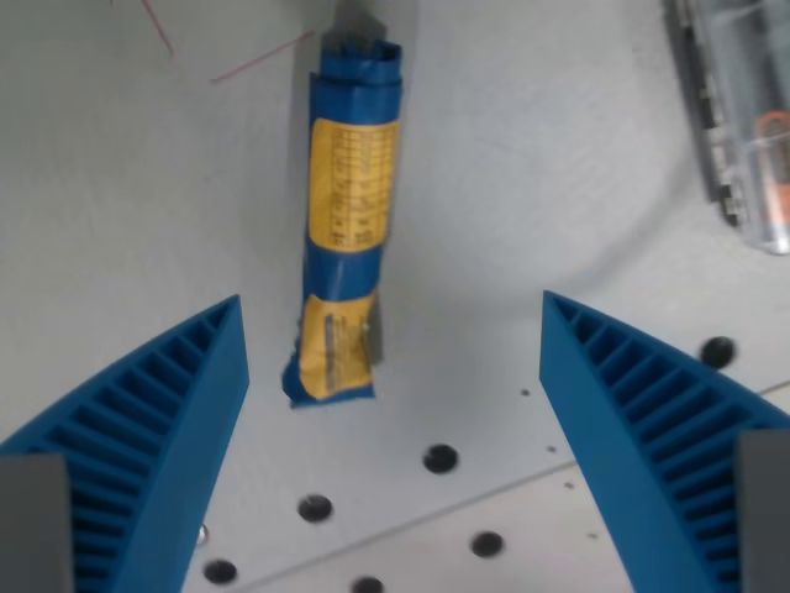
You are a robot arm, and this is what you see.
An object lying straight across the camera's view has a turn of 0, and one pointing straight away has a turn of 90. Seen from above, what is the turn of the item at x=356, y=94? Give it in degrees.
85
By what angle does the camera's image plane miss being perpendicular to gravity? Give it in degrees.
25
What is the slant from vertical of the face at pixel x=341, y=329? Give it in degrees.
81
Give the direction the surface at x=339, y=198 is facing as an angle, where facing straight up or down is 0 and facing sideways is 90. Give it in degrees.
23
